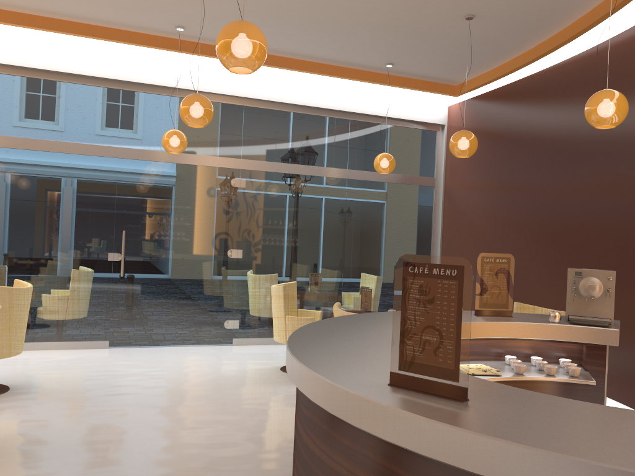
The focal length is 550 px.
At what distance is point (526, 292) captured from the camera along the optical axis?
694cm

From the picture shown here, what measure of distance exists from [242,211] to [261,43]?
190 inches

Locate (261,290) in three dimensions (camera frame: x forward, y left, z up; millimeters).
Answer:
(7906, 807, -762)

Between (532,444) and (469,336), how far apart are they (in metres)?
0.38

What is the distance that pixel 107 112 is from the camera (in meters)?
7.15

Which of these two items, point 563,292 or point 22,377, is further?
point 563,292

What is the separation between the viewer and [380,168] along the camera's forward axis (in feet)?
24.4

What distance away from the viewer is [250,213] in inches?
308

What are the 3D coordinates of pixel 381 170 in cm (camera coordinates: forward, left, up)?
(744, -86, 91)

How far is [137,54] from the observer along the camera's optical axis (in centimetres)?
719

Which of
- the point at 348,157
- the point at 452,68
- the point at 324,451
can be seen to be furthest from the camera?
the point at 348,157

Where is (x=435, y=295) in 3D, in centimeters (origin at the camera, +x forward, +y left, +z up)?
(166, -36, -17)

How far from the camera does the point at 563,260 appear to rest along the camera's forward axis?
6.33 metres

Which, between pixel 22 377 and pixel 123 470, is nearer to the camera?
pixel 123 470

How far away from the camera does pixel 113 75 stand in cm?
709

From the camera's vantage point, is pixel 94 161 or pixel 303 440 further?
pixel 94 161

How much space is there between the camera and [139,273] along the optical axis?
7.32 metres

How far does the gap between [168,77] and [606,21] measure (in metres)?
5.21

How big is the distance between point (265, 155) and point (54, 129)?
2758 millimetres

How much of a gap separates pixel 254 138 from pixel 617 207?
468cm

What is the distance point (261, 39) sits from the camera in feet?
10.2

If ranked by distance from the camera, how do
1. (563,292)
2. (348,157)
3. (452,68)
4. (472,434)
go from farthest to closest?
1. (348,157)
2. (452,68)
3. (563,292)
4. (472,434)

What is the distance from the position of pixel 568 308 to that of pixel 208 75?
5723 mm
